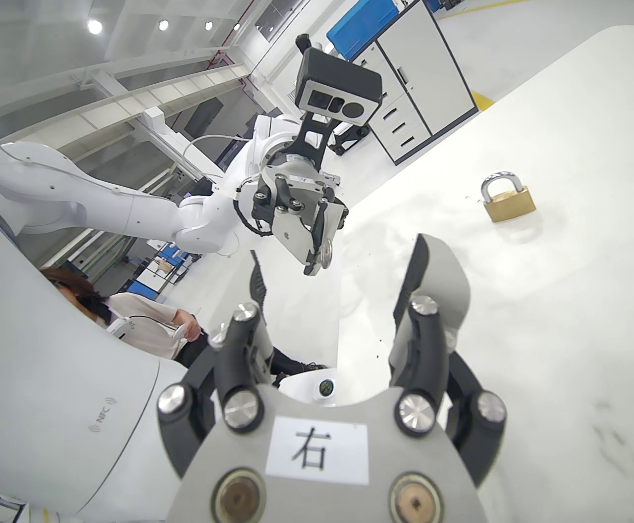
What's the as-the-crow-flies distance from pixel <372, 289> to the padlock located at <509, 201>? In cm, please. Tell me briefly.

Roughly 20.2 cm.

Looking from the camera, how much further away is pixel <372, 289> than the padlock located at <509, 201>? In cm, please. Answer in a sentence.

Depth difference is 10.6 cm.

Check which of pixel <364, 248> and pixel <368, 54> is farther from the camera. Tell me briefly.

Probably pixel <368, 54>.

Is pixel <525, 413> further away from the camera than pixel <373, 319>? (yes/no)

no

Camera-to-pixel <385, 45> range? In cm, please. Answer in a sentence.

Its depth is about 147.2 cm.

